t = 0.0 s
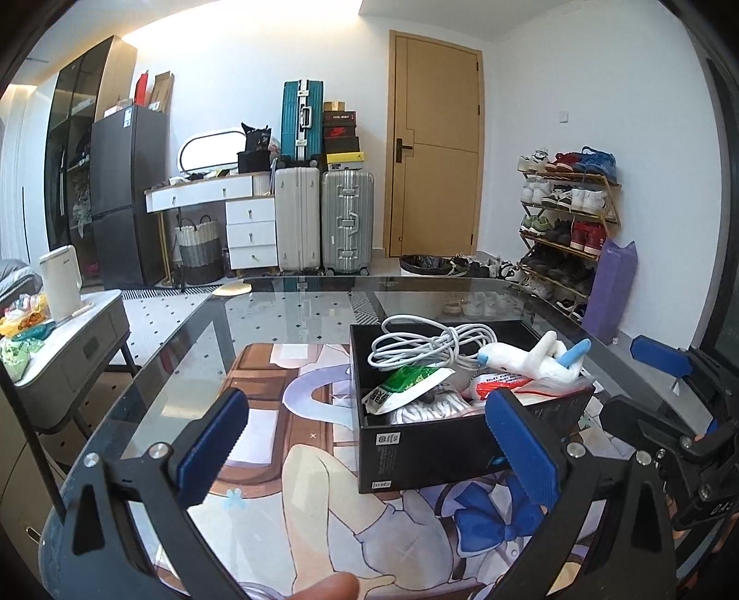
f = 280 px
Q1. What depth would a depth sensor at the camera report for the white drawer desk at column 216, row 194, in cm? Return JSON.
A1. {"value_cm": 158.7}

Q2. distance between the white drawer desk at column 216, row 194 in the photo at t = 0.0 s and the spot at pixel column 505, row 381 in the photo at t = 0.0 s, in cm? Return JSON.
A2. {"value_cm": 195.2}

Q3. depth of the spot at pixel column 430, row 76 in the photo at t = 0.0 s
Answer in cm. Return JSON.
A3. {"value_cm": 184.8}

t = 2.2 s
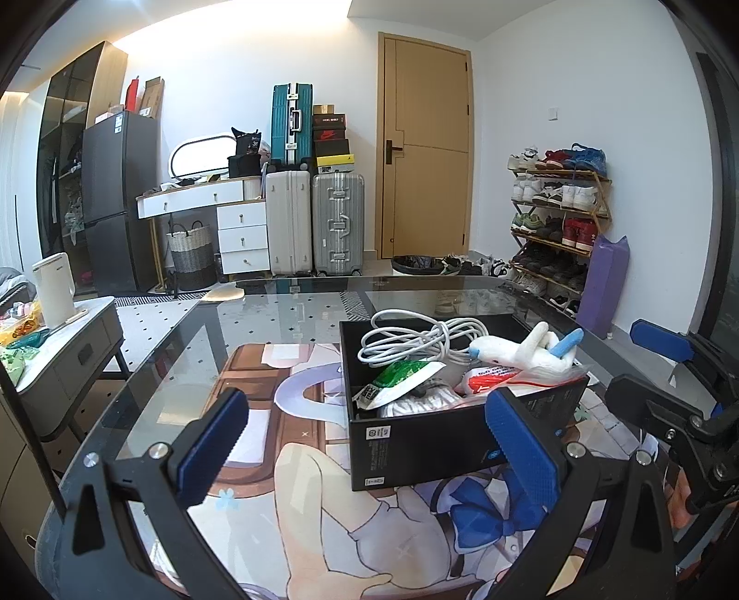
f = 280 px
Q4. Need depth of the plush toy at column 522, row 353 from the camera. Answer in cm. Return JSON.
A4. {"value_cm": 18.8}

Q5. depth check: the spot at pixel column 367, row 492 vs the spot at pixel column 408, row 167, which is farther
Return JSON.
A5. {"value": "spot at pixel column 408, row 167"}

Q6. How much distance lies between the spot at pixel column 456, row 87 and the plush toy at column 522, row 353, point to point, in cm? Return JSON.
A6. {"value_cm": 283.6}

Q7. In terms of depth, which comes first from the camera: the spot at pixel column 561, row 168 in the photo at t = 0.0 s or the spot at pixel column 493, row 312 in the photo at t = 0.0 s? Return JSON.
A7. {"value": "spot at pixel column 493, row 312 in the photo at t = 0.0 s"}

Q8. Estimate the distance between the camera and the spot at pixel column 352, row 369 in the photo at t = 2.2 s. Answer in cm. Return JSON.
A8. {"value_cm": 25.6}

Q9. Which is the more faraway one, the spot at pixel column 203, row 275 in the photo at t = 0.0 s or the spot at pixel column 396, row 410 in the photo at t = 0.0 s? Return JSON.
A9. {"value": "spot at pixel column 203, row 275 in the photo at t = 0.0 s"}

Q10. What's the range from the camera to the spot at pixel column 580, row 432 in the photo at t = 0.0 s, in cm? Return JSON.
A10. {"value_cm": 20.2}

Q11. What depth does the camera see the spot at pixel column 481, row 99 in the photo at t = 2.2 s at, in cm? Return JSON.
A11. {"value_cm": 194.4}

